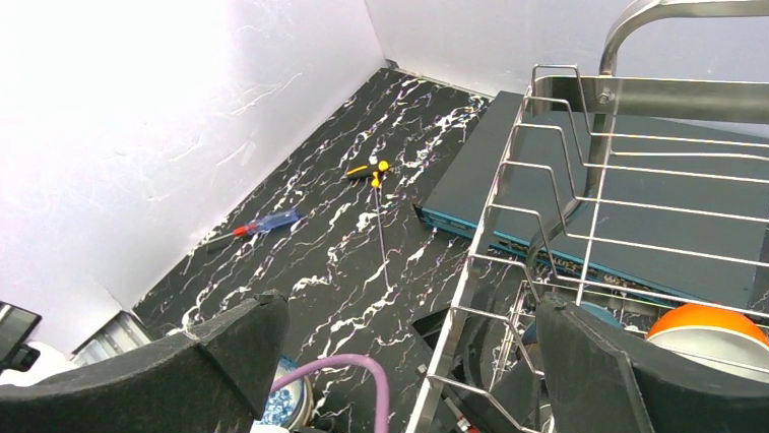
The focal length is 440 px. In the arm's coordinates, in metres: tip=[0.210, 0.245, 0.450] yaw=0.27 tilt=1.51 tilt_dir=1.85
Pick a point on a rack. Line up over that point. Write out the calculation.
Rack: at (605, 96)
Spot straight below the gripper: (481, 428)
Error right in the picture ~ 0.112 m
Error up in the picture ~ 0.176 m
Picture right, in the arm's axes = (cos(yaw), sin(yaw)) = (cos(0.27), sin(0.27)) = (0.964, 0.267)
Picture up, in the arm's axes = (-sin(yaw), cos(yaw)) = (-0.267, 0.964)
Move = error right * picture right + error up * picture up = 0.112 * (0.964, 0.267) + 0.176 * (-0.267, 0.964) = (0.061, 0.200) m
Goal = tip + move = (0.210, 0.245) + (0.061, 0.200) = (0.271, 0.445) m
Length of the move = sqrt(0.061**2 + 0.200**2) = 0.209 m
Lined up before moving (within 0.02 m)? 0.209 >= 0.02, so no
